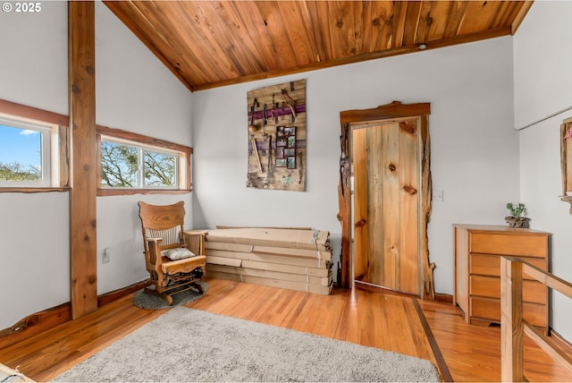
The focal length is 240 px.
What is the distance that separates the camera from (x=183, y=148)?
3730 millimetres

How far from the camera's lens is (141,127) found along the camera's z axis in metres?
3.06

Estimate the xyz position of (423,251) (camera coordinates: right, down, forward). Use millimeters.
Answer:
(1539, 667, 2738)

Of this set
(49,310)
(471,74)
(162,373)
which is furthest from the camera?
(471,74)

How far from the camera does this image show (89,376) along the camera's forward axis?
1.57 meters

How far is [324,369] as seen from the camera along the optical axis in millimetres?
1635

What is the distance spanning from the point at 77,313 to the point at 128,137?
6.22 feet

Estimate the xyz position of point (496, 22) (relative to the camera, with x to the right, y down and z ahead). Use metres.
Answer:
(2.09, -1.67, 2.42)

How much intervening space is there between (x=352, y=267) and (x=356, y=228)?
504mm

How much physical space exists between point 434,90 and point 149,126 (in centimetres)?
346

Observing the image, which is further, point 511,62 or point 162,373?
point 511,62

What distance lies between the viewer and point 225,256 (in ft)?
10.6

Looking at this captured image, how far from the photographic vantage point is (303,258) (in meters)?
2.88

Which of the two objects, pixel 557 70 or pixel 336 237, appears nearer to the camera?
pixel 557 70

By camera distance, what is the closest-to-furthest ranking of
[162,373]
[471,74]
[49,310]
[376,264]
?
1. [162,373]
2. [49,310]
3. [471,74]
4. [376,264]

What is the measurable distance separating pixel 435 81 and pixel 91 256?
408 cm

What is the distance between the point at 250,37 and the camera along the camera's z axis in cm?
284

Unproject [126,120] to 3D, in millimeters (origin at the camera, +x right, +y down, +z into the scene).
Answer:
(-1884, -839, 2883)

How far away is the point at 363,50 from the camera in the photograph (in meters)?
2.89

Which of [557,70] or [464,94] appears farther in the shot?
[464,94]

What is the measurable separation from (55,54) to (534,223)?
467cm

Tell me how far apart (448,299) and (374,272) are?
0.81 meters

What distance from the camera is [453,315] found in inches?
93.6
